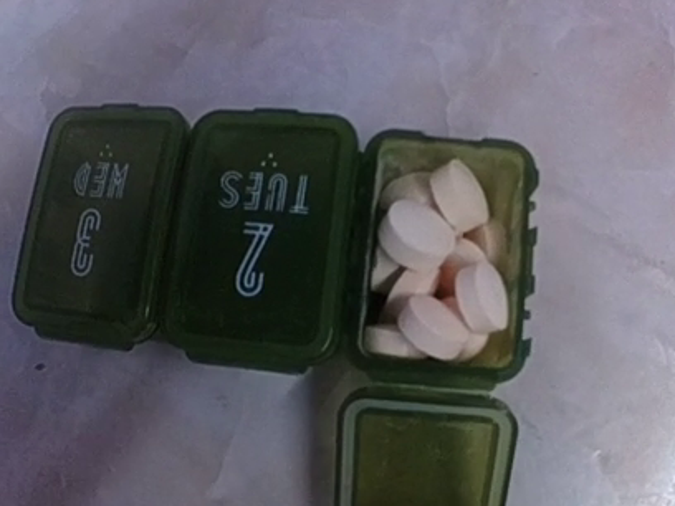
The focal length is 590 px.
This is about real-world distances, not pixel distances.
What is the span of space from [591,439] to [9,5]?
0.187 metres

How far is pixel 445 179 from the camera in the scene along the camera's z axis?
94 mm

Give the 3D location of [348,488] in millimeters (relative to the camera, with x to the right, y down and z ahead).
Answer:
(1, 37, 88)

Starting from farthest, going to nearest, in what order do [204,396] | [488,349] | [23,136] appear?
[23,136] → [204,396] → [488,349]

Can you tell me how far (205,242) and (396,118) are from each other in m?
0.051

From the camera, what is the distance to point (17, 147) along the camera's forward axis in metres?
0.130

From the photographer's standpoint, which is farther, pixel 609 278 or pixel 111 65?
pixel 111 65

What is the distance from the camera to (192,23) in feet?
0.435

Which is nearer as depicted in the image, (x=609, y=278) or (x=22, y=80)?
(x=609, y=278)

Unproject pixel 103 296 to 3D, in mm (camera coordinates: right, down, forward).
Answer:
(-38, 7, 90)

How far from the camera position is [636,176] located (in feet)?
0.367

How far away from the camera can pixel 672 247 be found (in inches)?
4.22

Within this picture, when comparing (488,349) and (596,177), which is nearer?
(488,349)

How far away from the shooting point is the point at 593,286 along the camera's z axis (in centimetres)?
10.7

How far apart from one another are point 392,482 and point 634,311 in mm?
59

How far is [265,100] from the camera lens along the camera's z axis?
125 mm

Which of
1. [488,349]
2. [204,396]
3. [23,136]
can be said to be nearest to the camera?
[488,349]

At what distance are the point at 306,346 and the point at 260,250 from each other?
16 millimetres

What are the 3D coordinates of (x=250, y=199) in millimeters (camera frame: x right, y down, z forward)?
(-14, -9, 92)

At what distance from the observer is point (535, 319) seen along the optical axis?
107mm

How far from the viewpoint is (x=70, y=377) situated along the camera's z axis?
4.46 inches

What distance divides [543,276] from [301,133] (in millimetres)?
54

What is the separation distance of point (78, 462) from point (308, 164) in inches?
3.04
